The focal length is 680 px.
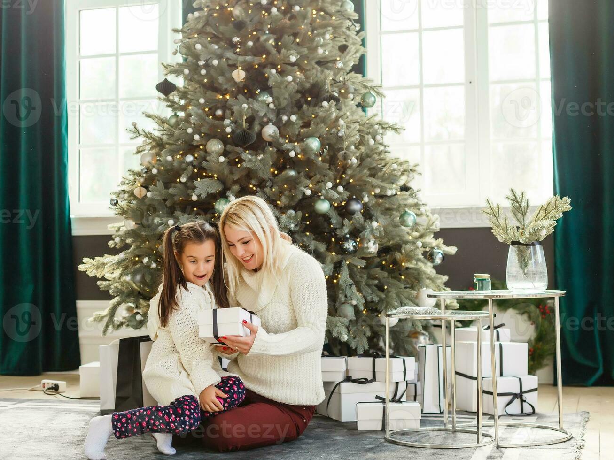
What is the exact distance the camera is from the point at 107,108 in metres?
4.33

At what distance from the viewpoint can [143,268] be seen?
113 inches

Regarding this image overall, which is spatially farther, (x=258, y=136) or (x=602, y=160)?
(x=602, y=160)

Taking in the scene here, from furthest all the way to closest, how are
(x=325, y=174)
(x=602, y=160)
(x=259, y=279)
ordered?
(x=602, y=160) → (x=325, y=174) → (x=259, y=279)

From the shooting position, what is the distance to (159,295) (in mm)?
2297

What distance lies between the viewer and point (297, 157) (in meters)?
2.89

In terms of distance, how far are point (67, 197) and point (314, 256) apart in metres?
1.94

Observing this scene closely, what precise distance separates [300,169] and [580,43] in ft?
5.65

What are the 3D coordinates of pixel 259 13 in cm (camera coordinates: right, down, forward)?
(-21, -94, 297)

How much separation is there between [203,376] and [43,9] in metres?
2.99

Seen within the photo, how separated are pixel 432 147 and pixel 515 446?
6.64ft

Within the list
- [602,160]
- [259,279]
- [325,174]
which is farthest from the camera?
[602,160]

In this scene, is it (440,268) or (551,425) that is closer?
(551,425)

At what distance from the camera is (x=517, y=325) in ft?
11.9

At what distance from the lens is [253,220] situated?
2.22 meters

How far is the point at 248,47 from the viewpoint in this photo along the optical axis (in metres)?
2.93

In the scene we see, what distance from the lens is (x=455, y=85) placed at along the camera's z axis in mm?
3867

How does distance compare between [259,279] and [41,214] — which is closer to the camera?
[259,279]

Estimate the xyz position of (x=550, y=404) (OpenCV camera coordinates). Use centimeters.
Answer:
(110, 79, 307)

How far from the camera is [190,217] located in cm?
278

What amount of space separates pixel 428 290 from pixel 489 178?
3.82ft

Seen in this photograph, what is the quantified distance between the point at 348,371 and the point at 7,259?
2362mm

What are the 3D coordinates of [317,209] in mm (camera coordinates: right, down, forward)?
(44, -83, 2754)
